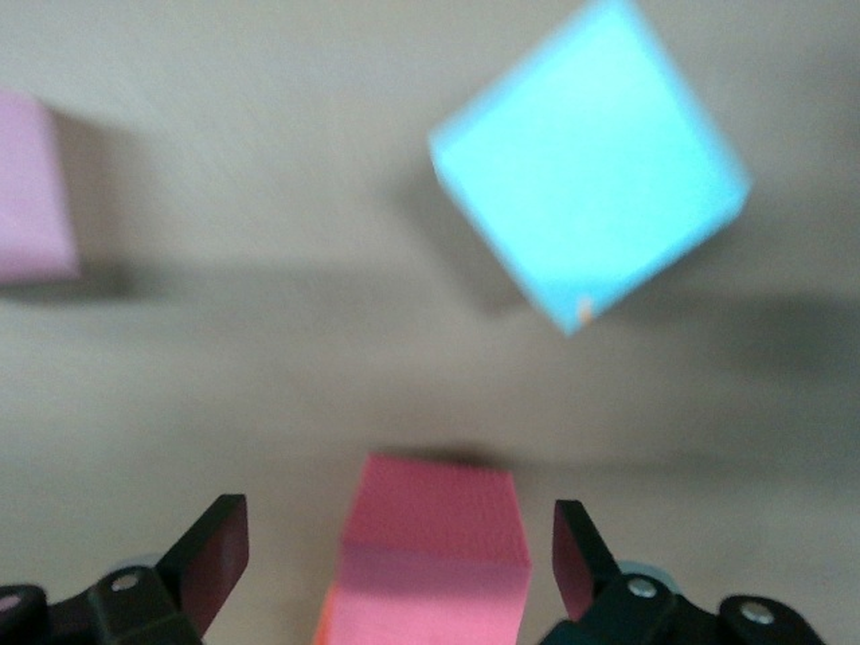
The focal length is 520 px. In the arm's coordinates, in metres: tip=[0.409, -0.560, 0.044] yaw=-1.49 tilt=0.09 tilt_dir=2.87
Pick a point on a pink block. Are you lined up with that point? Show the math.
Pink block: pixel (36, 241)
Where the gripper would land: (401, 525)
Error right in the picture ≈ -0.128 m
Error up in the picture ≈ 0.092 m
Picture right, in the arm's axes = (cos(yaw), sin(yaw)) = (cos(-1.49), sin(-1.49)) = (0.081, -0.997)
Picture up, in the arm's axes = (-sin(yaw), cos(yaw)) = (0.997, 0.081)
Move = error right × picture right + error up × picture up = -0.128 × (0.081, -0.997) + 0.092 × (0.997, 0.081) = (0.081, 0.135) m
Target = tip + move = (0.409, -0.560) + (0.081, 0.135) = (0.490, -0.425) m
Distance to move = √(0.081² + 0.135²) = 0.157 m
Lined up (within 0.02 m)? 0.157 ≥ 0.02, so no
